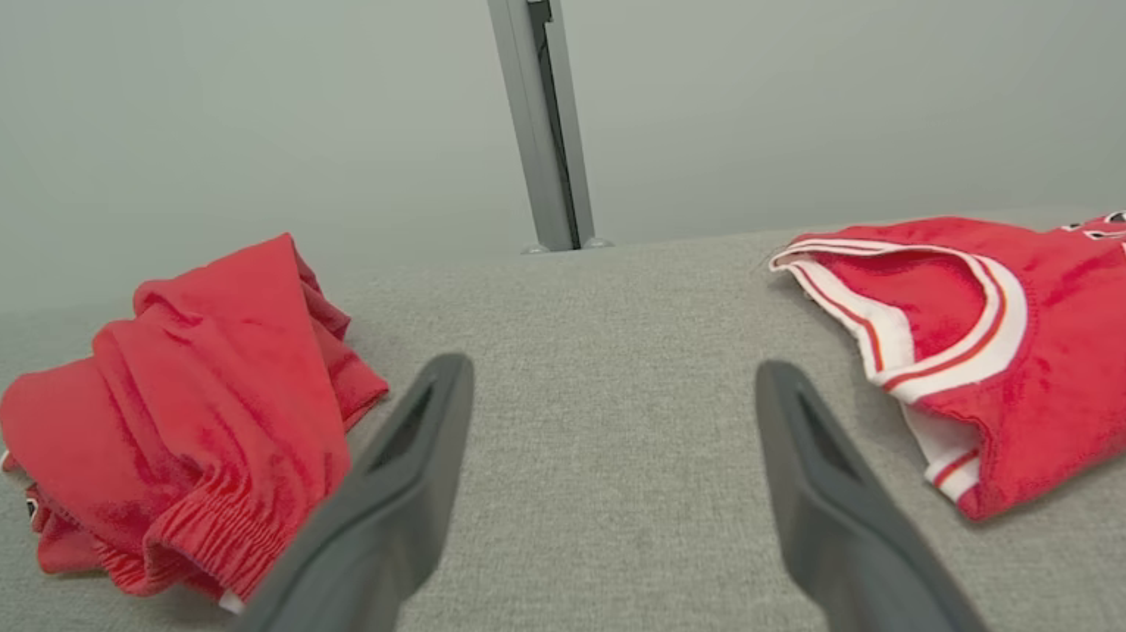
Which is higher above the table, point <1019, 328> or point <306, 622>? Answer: point <306, 622>
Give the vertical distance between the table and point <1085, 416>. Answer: about 0.7 inches
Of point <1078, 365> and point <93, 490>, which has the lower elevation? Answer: point <1078, 365>
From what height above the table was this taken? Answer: about 7.7 inches
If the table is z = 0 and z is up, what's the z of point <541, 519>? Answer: about 0.0 inches
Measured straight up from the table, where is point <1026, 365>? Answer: about 0.7 inches
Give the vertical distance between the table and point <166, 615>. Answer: about 0.0 inches
